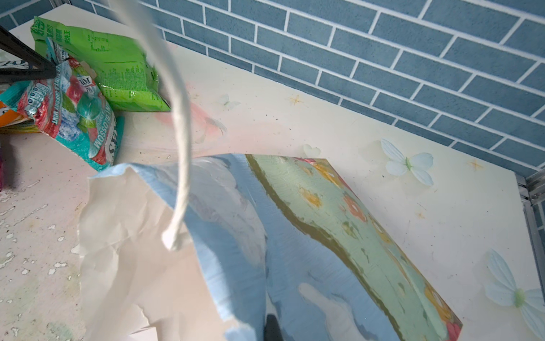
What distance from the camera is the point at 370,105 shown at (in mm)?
554

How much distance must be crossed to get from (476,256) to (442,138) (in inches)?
9.76

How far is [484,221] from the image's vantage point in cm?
44.1

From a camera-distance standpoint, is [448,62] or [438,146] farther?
[438,146]

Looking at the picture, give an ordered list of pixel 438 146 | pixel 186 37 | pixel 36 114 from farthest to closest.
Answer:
pixel 186 37 > pixel 438 146 > pixel 36 114

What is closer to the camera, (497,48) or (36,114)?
(36,114)

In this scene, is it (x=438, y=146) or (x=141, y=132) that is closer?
(x=141, y=132)

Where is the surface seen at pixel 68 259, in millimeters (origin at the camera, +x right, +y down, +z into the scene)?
(-266, 109, 295)

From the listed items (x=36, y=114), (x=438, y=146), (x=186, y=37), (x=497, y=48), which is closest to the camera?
(x=36, y=114)

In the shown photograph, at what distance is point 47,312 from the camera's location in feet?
0.85

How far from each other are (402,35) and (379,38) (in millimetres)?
37

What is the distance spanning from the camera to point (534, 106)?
0.46m

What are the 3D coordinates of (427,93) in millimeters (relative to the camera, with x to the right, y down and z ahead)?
(297, -138, 500)

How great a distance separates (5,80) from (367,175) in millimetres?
510

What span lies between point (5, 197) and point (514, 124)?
85.5cm

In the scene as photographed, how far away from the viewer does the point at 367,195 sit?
43.3 cm

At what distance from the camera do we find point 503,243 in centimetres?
42.0

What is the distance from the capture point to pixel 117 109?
43.5 cm

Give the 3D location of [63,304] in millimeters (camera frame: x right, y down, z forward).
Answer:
(-250, 149, 267)

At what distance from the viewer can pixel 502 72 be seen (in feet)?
1.45

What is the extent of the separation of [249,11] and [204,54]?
0.524 feet

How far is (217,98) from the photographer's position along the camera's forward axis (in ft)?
1.69

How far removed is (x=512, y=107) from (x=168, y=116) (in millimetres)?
628
